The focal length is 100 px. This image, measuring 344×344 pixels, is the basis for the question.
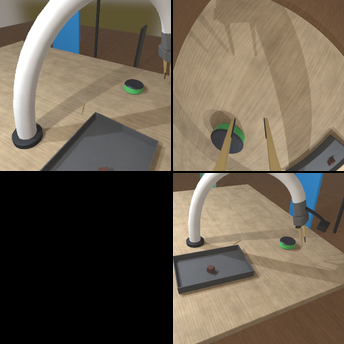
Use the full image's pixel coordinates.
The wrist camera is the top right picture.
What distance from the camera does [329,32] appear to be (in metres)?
0.85

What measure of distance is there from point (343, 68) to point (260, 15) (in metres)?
0.25

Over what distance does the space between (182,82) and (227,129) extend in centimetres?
17.6

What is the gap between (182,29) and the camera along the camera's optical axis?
884 mm

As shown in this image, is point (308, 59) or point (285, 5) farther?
point (285, 5)

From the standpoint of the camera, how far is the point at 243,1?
6.63 inches

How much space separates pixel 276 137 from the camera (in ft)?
0.73

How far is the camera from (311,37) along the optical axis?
7.08 inches

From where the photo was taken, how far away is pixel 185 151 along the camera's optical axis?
258mm

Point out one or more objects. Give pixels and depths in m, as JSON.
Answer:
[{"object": "cube", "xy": [331, 162], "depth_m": 0.224}, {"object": "tray", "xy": [324, 157], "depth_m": 0.239}, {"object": "can", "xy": [221, 135], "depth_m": 0.188}]

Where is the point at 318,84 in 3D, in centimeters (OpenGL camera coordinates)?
(14.1, 0.2, -19.7)

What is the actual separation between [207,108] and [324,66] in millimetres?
308

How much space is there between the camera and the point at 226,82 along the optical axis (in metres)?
0.20

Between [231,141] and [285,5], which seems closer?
[231,141]

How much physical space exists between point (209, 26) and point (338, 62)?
340mm

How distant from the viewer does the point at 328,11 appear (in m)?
0.79

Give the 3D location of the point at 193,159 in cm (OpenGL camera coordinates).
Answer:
(-28.8, -33.2, -26.5)

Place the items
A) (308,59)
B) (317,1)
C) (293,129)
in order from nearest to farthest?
1. (308,59)
2. (293,129)
3. (317,1)
